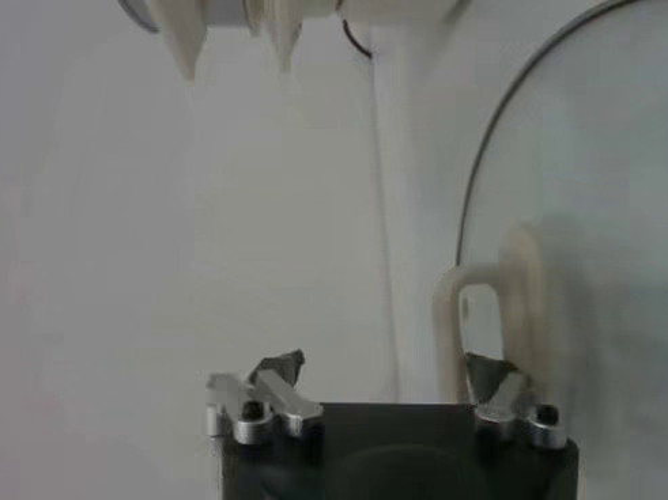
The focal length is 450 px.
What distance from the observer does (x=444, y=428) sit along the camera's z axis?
6.08 inches

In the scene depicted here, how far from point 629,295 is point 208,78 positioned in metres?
0.568

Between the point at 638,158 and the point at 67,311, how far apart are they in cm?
59.6

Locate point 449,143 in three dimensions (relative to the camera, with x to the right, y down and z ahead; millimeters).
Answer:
(92, -84, 347)

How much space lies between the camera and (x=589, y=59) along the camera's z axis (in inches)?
7.23

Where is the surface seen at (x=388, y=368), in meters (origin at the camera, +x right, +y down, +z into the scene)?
(0.071, 0.152, 0.570)

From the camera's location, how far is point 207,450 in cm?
54.8

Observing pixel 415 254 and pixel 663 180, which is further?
pixel 415 254

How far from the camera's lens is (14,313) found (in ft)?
1.814

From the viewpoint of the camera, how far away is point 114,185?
1.893 ft

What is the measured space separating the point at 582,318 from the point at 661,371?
1.79 inches

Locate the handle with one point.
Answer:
[521,294]

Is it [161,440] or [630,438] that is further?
[161,440]

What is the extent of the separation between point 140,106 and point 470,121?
1.485ft

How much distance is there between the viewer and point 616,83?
170 mm

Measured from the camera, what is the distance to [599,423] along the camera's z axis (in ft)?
0.634

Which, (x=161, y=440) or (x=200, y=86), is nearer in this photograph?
(x=161, y=440)

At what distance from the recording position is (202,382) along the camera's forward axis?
0.556m
